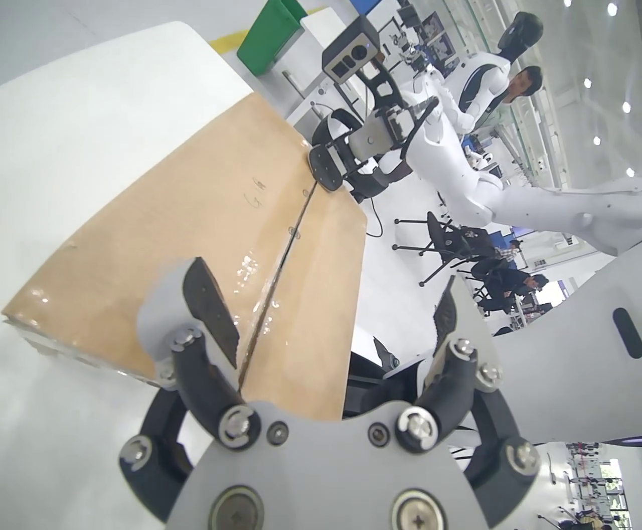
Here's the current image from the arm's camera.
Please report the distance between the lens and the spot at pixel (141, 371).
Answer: 12.3 cm.
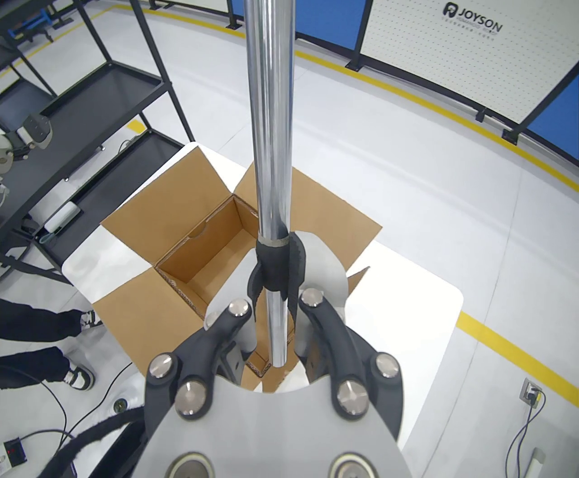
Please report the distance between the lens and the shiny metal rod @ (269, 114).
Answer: 8.0 cm.
